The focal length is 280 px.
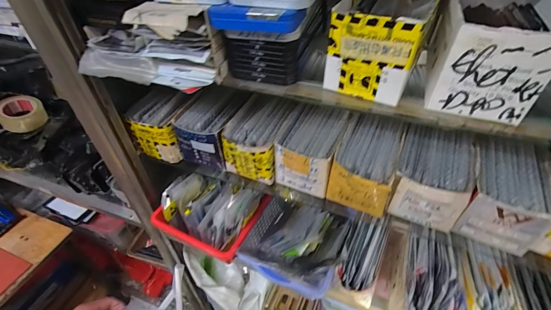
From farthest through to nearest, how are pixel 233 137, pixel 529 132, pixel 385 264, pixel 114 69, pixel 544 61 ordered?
pixel 385 264 → pixel 233 137 → pixel 114 69 → pixel 529 132 → pixel 544 61

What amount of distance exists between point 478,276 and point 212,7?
0.60m

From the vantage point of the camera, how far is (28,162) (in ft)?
2.68

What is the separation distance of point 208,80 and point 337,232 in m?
0.38

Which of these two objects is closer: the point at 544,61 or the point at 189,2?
the point at 544,61

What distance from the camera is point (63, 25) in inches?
14.53

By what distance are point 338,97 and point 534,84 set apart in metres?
0.19

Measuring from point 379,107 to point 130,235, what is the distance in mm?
998

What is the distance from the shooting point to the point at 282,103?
1.716 ft

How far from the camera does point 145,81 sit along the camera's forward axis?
1.193 feet

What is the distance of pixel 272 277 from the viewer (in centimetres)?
52.3

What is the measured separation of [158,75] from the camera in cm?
36.9

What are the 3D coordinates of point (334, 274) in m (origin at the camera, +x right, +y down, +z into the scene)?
(0.109, 0.221, 0.516)

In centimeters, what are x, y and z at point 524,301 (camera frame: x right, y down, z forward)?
(41.3, 24.3, 46.0)

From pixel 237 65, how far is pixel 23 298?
133.4cm

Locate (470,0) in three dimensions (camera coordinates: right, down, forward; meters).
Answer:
(0.257, -0.203, 0.366)

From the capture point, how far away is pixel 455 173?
0.39 metres

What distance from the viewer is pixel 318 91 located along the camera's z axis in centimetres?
36.7

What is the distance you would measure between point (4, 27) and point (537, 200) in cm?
83.3

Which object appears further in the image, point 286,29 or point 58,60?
point 58,60

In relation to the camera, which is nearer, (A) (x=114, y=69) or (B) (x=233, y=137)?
(A) (x=114, y=69)

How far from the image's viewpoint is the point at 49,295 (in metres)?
1.20

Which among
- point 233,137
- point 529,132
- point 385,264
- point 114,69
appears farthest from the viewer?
point 385,264
